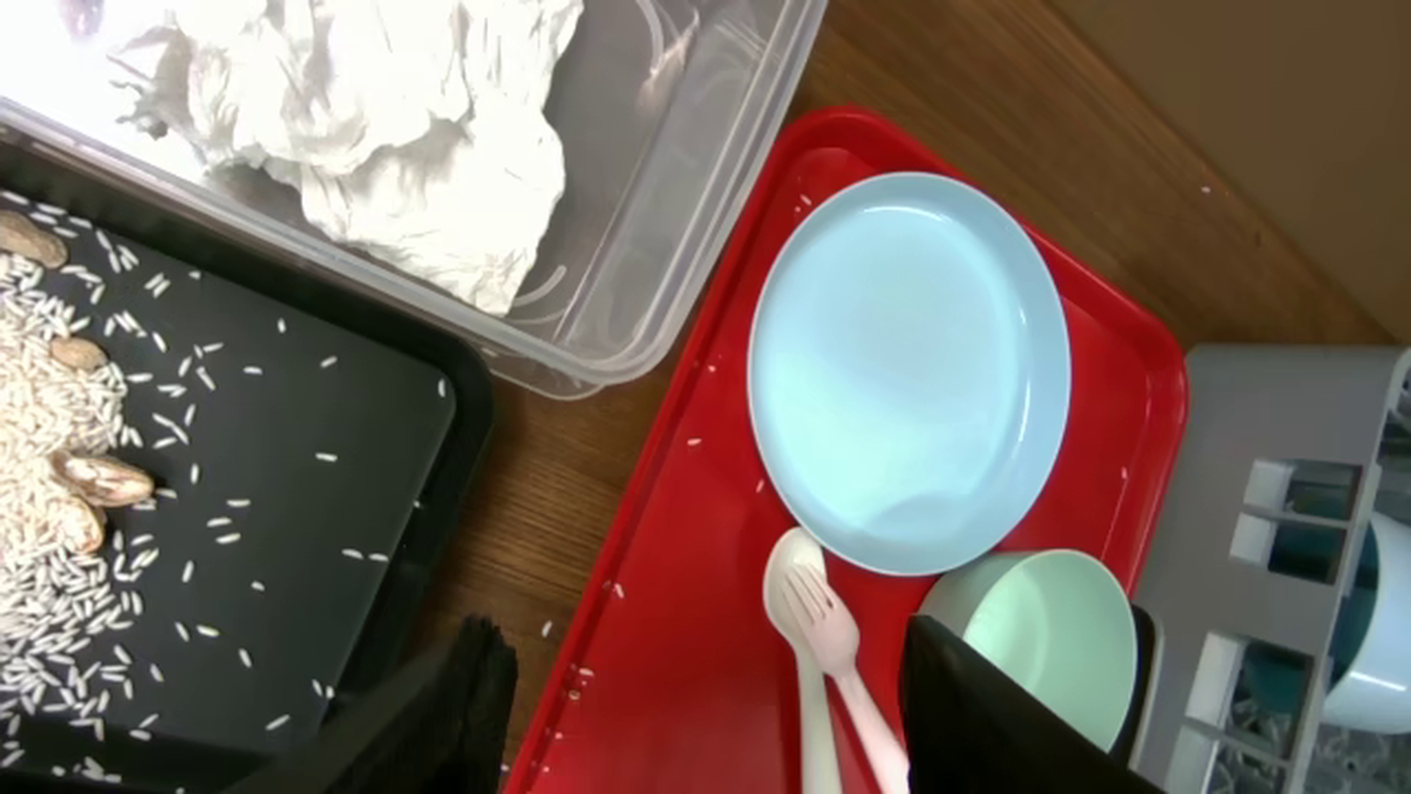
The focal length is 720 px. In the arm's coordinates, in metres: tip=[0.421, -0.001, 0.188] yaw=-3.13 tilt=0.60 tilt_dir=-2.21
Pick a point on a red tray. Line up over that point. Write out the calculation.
Red tray: pixel (669, 706)
Spot straight below the gripper: (505, 488)
Offset right in the image ≈ 0.068 m
Offset up in the image ≈ -0.095 m
Image right, in the arm's axes = (cos(yaw), sin(yaw)) = (cos(-3.13), sin(-3.13)) = (-1.000, -0.012)
Image up, in the arm's axes = (-sin(yaw), cos(yaw)) = (0.012, -1.000)
Move = offset right · image right + offset up · image up = 0.068 · (-1.000, -0.012) + (-0.095) · (0.012, -1.000) = (-0.069, 0.094) m
New position = tip + move = (0.421, -0.001) + (-0.069, 0.094) = (0.352, 0.093) m
Distance to move = √((-0.069)² + 0.094²) = 0.117 m
Lined up already (within 0.02 m)? 0.117 ≥ 0.02, so no
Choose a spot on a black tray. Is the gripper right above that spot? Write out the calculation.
Black tray: pixel (389, 409)
Spot straight below the gripper: (505, 488)
Offset right in the image ≈ -0.043 m
Offset up in the image ≈ 0.030 m
Image right, in the arm's axes = (cos(yaw), sin(yaw)) = (cos(-3.13), sin(-3.13)) = (-1.000, -0.012)
Image up, in the arm's axes = (-sin(yaw), cos(yaw)) = (0.012, -1.000)
Move = offset right · image right + offset up · image up = -0.043 · (-1.000, -0.012) + 0.030 · (0.012, -1.000) = (0.043, -0.029) m
New position = tip + move = (0.421, -0.001) + (0.043, -0.029) = (0.464, -0.030) m
Distance to move = √(0.043² + (-0.029)²) = 0.052 m
Lined up (within 0.02 m)? 0.052 ≥ 0.02, so no
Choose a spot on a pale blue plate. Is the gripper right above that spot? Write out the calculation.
Pale blue plate: pixel (909, 342)
Spot straight below the gripper: (505, 488)
Offset right in the image ≈ 0.188 m
Offset up in the image ≈ 0.065 m
Image right, in the arm's axes = (cos(yaw), sin(yaw)) = (cos(-3.13), sin(-3.13)) = (-1.000, -0.012)
Image up, in the arm's axes = (-sin(yaw), cos(yaw)) = (0.012, -1.000)
Move = offset right · image right + offset up · image up = 0.188 · (-1.000, -0.012) + 0.065 · (0.012, -1.000) = (-0.187, -0.067) m
New position = tip + move = (0.421, -0.001) + (-0.187, -0.067) = (0.234, -0.068) m
Distance to move = √((-0.187)² + (-0.067)²) = 0.199 m
Lined up (within 0.02 m)? 0.199 ≥ 0.02, so no
